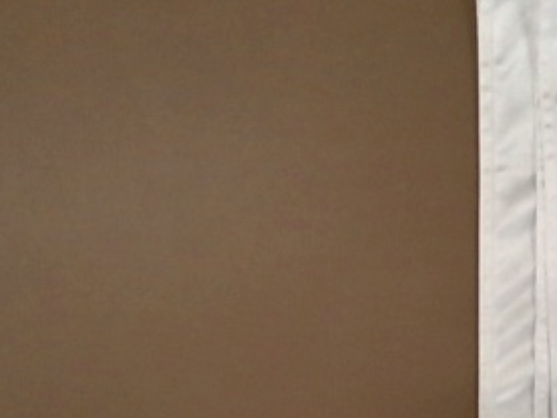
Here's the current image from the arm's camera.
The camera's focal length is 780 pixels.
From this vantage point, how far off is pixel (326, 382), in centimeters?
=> 58.1
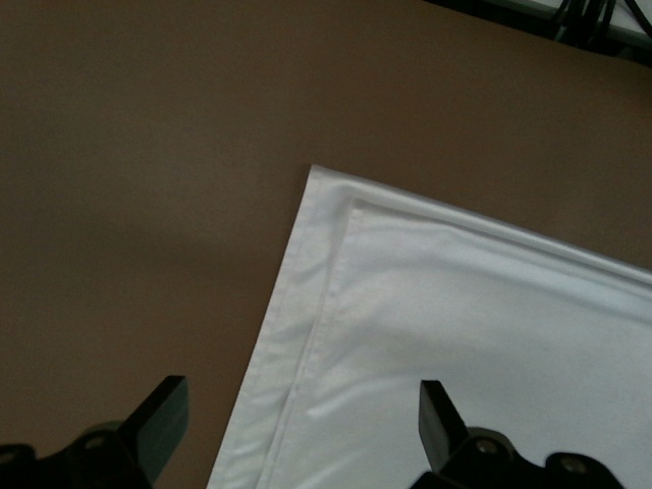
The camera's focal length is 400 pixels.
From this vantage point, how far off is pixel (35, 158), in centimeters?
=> 33.0
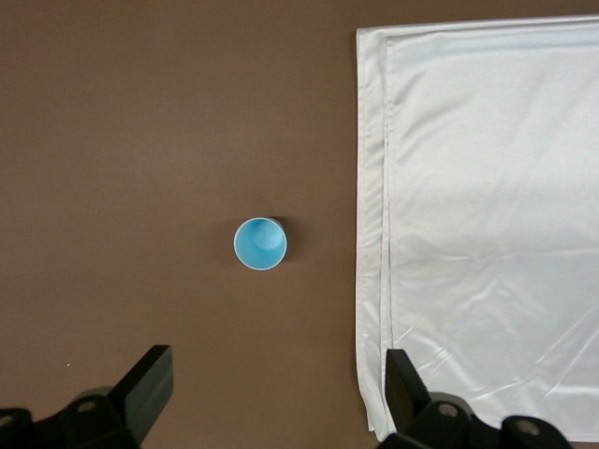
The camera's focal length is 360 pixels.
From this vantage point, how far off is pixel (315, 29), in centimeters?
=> 55.2
